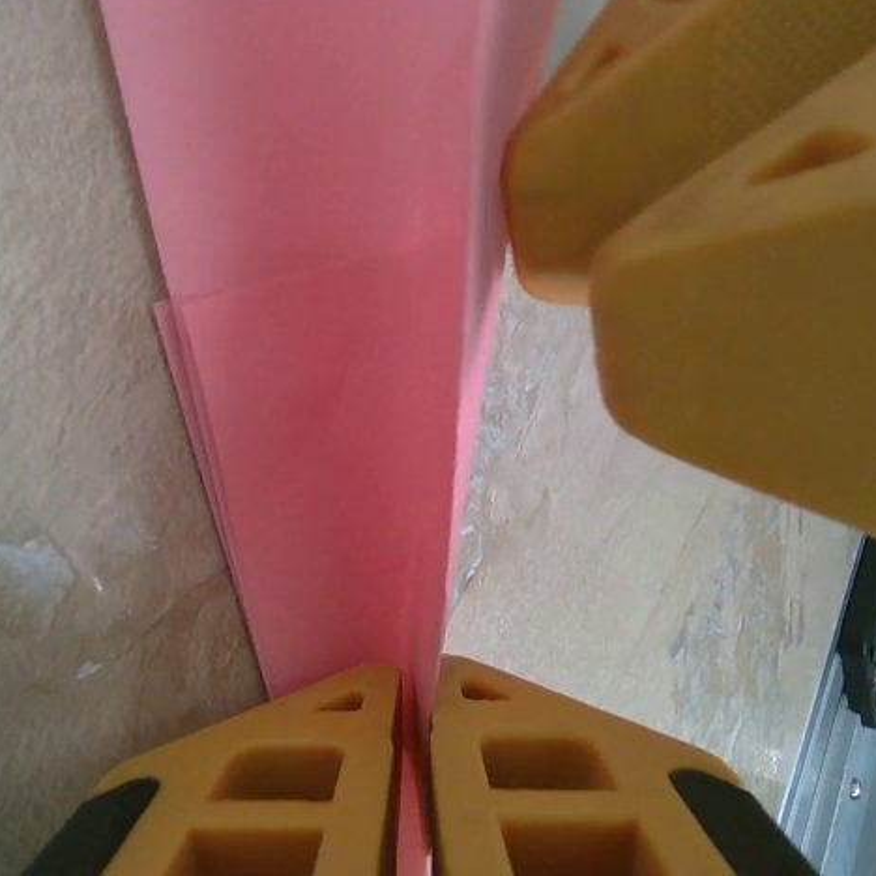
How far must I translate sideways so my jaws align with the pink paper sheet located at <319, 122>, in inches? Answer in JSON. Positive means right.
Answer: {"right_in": -0.4}
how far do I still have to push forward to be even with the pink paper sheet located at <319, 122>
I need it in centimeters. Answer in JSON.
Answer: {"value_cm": 1.9}
